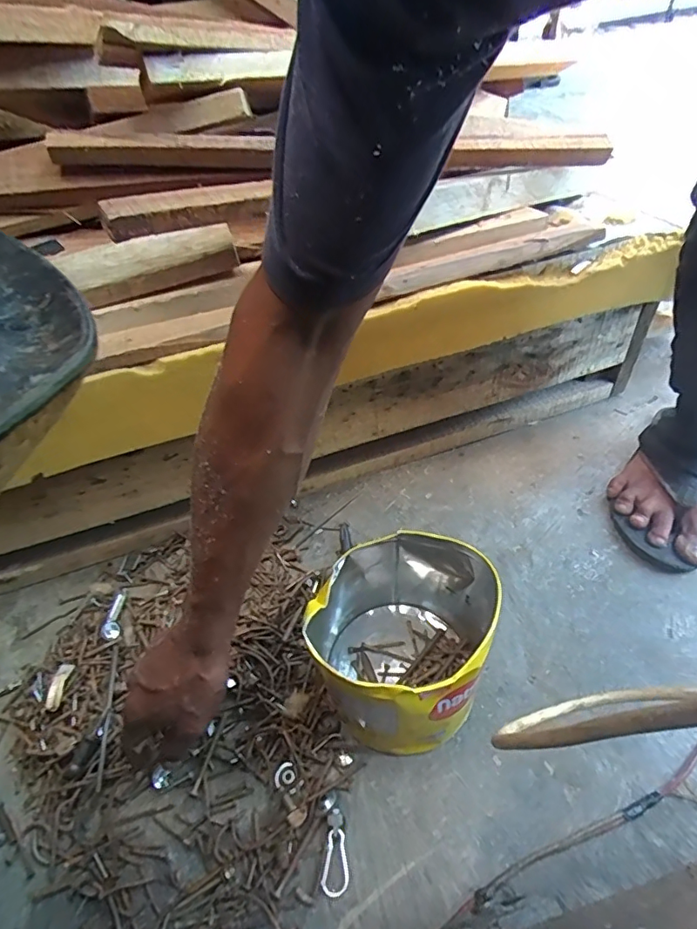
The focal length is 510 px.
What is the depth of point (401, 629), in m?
0.401
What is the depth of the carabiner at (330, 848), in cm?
42.6
